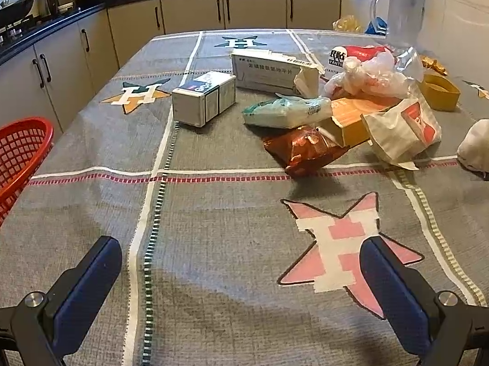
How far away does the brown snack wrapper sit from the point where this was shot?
200 mm
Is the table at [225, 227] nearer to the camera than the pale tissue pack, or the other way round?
the table
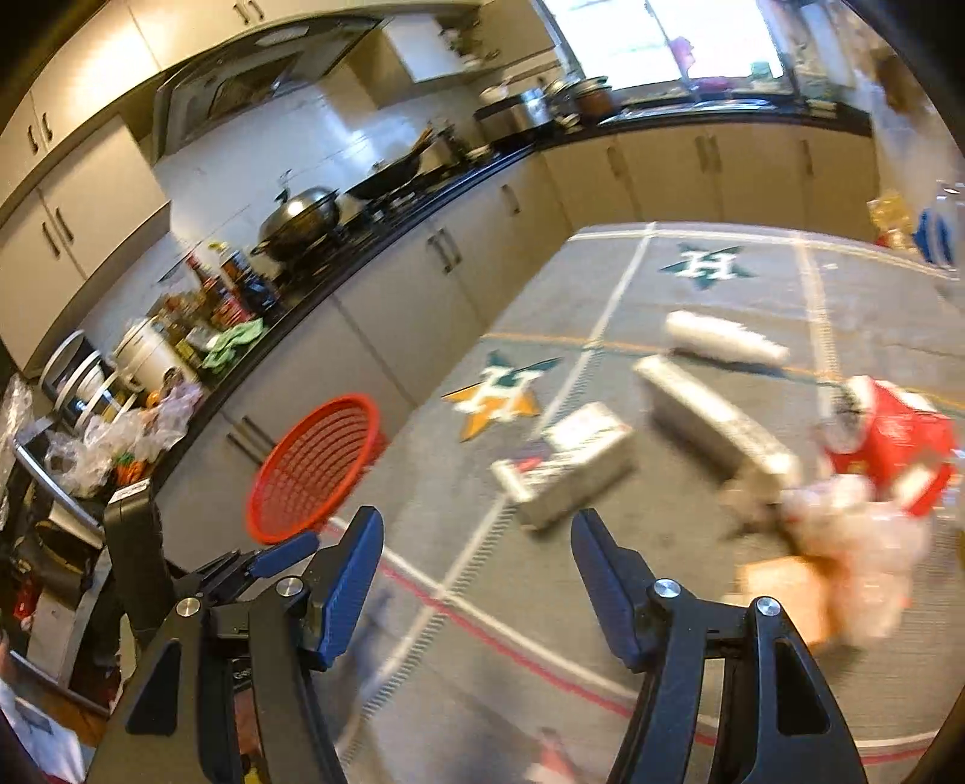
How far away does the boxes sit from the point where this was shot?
195 mm
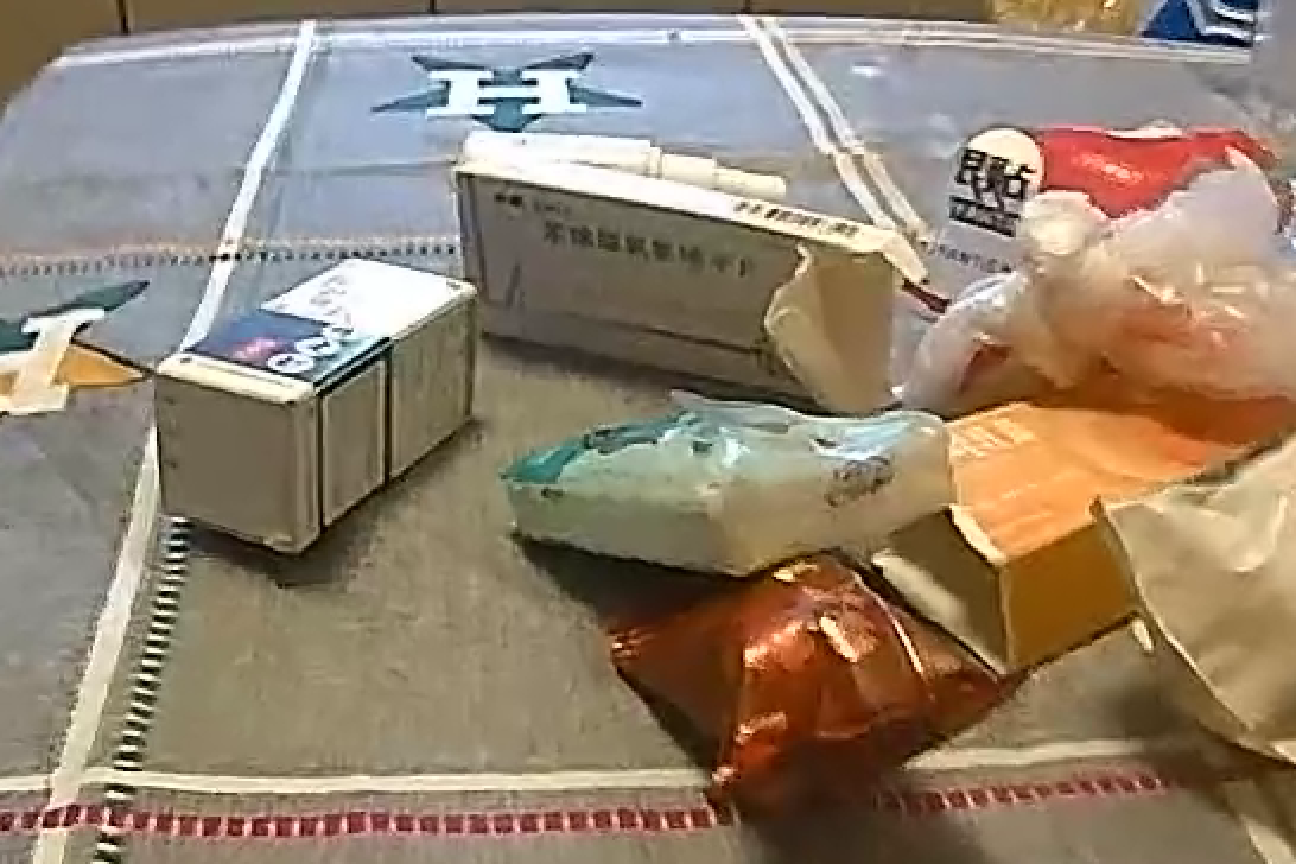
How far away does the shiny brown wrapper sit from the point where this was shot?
213 mm
